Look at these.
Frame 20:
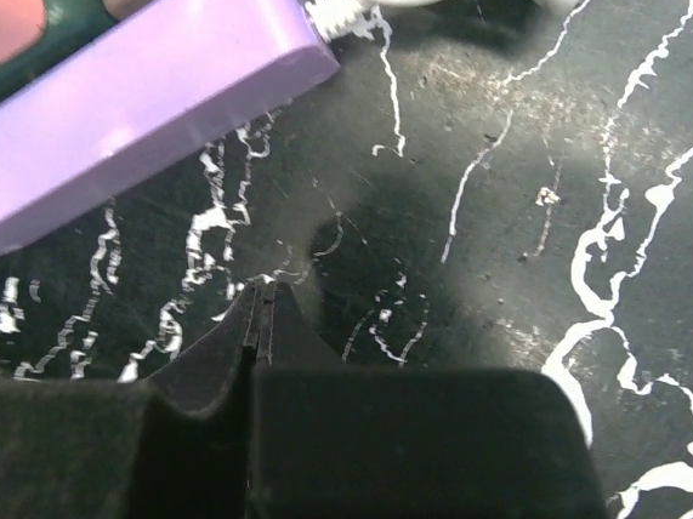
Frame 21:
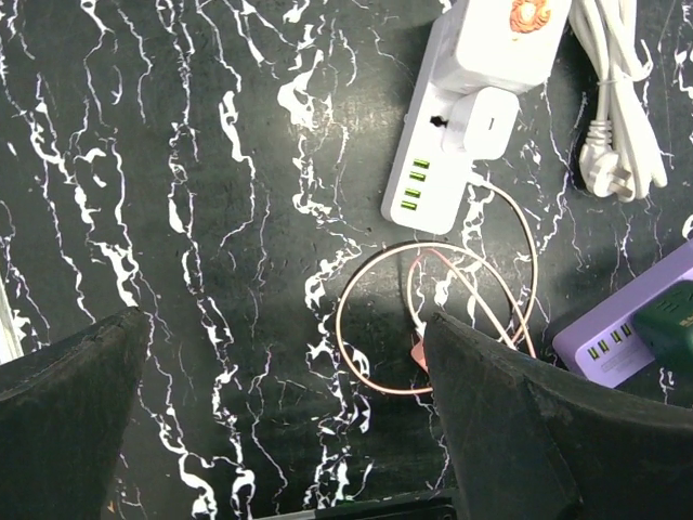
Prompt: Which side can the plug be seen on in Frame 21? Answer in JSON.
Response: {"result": "right"}

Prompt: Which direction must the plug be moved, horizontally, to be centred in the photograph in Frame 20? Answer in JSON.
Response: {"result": "right"}

